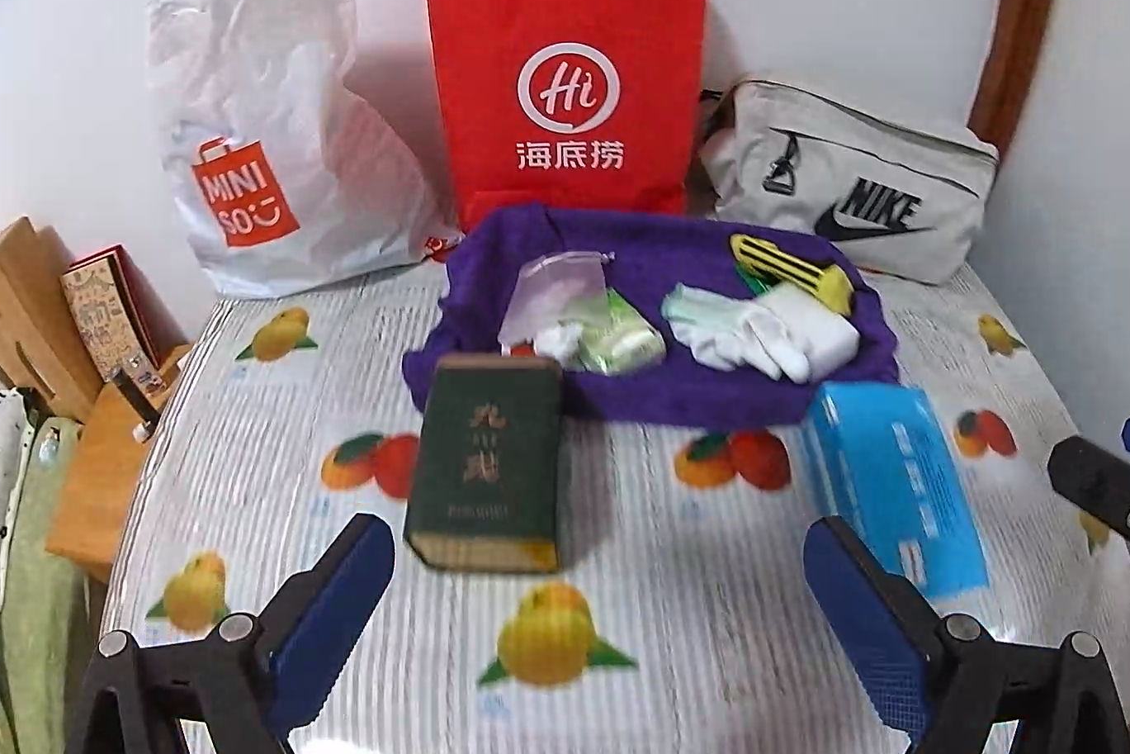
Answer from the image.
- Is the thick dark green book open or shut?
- Shut
- How far back from the lens is the purple towel seen at (691, 394)?
- 33.1 cm
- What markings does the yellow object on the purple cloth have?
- It has black stripes.
- I'm wondering whether the dark green box seen at (489, 464) is less wide than 5 cm.
- nope
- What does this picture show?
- A gripper's two jaws reach over a covered table holding a dark green book, a blue packet, a purple cloth with small items on it, and three bags along the back.
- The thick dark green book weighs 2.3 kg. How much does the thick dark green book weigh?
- The book weighs 2.3 kg.
